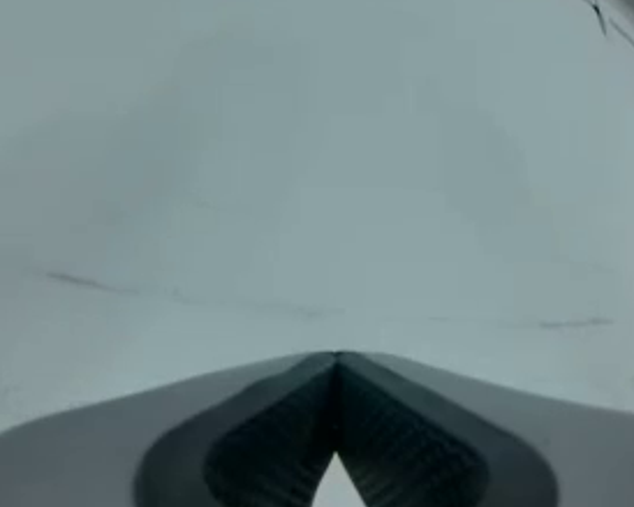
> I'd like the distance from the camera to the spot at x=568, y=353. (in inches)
Close to 22.5 inches.
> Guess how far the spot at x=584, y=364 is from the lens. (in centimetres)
58.8 centimetres from the camera.
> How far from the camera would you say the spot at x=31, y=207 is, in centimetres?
Close to 31.8 centimetres.
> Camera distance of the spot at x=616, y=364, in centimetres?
Depth: 63.3 centimetres.
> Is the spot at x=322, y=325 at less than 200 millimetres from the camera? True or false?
false
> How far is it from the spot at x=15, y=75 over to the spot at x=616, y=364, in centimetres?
They're about 117.2 centimetres apart.
